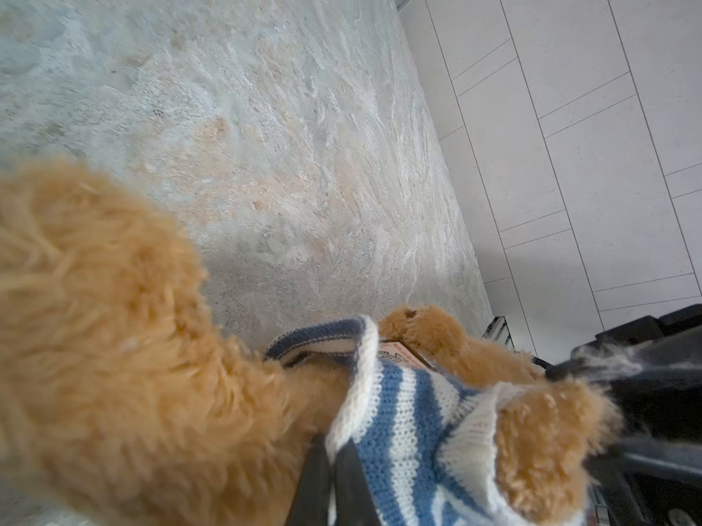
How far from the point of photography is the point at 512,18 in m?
0.625

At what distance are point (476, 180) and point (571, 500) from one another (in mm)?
687

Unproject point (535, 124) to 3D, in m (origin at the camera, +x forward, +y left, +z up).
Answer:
(0.628, -0.366, 0.256)

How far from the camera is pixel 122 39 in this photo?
7.37 inches

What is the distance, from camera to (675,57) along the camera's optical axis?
0.523m

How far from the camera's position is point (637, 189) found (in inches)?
22.23

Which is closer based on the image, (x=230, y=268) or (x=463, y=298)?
(x=230, y=268)

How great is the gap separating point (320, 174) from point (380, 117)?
21.0 centimetres

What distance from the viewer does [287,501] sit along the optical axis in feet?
0.273

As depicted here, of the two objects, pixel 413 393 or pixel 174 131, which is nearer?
pixel 413 393

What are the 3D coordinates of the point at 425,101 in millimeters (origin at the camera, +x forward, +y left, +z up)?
(664, -157, 324)

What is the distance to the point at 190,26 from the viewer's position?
0.232 meters

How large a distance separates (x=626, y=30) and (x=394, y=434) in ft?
2.476

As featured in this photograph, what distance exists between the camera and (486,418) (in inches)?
3.89

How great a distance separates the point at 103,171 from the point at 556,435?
23.4 centimetres

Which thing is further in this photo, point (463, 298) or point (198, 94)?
point (463, 298)

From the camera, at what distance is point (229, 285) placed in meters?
0.198
